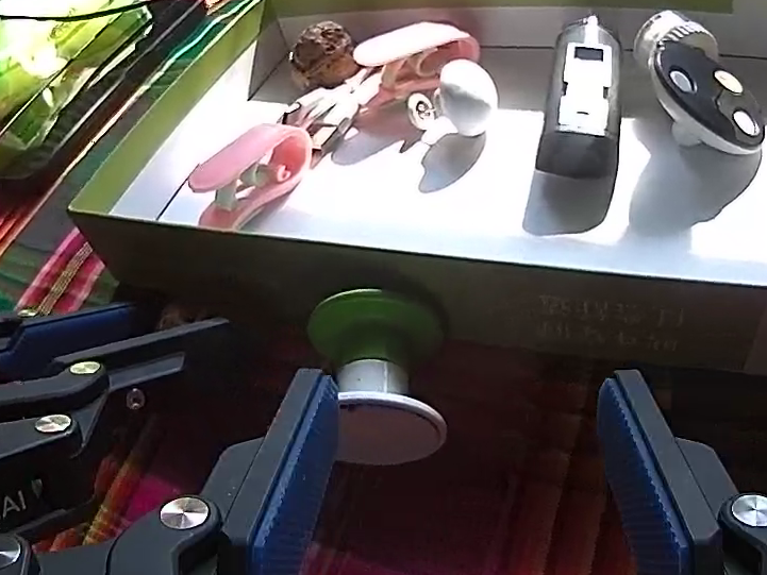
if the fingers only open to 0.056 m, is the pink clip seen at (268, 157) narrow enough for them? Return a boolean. True
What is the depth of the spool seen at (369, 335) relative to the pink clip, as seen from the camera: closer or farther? Closer
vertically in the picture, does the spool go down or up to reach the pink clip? Up
